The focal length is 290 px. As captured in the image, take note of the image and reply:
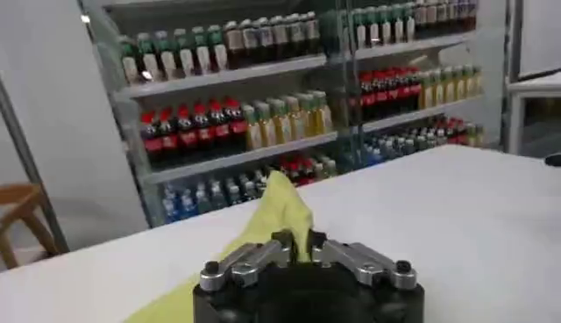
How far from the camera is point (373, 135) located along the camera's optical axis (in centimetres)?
168.5

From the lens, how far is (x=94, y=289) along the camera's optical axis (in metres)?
0.396

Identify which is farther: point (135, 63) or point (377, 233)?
point (135, 63)

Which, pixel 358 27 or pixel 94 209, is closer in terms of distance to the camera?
pixel 358 27

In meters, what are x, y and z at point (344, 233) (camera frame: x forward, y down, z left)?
(0.426, 0.101, -0.092)

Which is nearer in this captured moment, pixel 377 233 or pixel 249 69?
pixel 377 233

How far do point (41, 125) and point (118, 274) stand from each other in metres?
1.566

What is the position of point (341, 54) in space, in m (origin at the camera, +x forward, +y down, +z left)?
(1.246, -0.475, -0.259)

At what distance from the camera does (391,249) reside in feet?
1.221

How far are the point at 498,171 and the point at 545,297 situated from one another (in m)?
0.340

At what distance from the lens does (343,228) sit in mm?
443

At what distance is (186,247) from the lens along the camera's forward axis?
18.18 inches

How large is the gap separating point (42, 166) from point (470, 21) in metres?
2.498

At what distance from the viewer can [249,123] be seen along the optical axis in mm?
1300

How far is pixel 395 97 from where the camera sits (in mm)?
1502

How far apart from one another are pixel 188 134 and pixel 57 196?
1019 mm

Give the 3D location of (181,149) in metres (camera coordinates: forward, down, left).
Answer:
(1.250, -0.067, 0.434)

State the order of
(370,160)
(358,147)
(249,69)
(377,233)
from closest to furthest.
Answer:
(377,233)
(249,69)
(358,147)
(370,160)

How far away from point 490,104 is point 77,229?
9.677 ft

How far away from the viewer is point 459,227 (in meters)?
0.393

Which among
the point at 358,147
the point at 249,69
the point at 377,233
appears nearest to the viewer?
the point at 377,233

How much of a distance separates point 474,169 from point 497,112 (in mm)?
2116

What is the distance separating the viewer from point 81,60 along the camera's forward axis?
4.955ft
